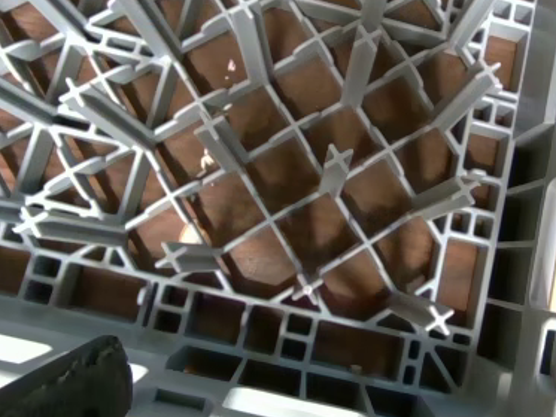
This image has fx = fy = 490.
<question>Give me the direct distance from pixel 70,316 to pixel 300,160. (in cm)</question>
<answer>14.3cm</answer>
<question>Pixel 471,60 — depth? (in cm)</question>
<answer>27.0cm</answer>
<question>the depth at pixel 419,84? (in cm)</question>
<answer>26.5cm</answer>
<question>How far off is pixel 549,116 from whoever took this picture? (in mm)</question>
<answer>228mm</answer>
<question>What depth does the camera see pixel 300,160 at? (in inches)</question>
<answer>11.1in</answer>
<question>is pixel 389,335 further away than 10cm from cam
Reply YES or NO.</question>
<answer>YES</answer>
